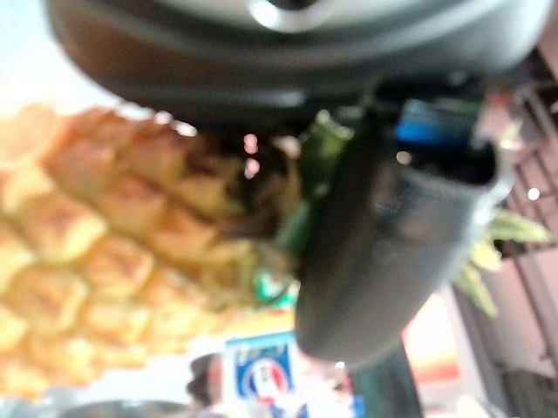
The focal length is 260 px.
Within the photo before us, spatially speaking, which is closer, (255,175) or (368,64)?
(368,64)

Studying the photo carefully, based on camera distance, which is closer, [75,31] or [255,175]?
[75,31]

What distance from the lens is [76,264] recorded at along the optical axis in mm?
69

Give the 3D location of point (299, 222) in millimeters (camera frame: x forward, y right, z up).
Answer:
(71, 2, -1)

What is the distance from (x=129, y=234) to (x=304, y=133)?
56mm

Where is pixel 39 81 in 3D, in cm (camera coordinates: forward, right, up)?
(20.6, -19.9, 10.9)

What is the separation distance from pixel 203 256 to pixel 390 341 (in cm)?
5.6

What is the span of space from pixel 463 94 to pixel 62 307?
0.11 metres

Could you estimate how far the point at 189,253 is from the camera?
0.07m

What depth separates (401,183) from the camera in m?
0.05

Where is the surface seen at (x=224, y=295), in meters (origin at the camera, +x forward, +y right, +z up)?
(0.080, -0.020, -0.023)

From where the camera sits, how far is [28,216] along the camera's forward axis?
65 millimetres

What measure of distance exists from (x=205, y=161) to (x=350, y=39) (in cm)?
4.9

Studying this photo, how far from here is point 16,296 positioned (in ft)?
0.21

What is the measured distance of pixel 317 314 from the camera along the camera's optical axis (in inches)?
2.78

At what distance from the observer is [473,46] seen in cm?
4.7

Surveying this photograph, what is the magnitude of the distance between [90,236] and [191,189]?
0.091 ft

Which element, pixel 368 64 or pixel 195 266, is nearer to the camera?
pixel 368 64

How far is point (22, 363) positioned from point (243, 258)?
0.222ft

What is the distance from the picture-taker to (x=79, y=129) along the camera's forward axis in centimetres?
7.8

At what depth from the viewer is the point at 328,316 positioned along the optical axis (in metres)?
0.07
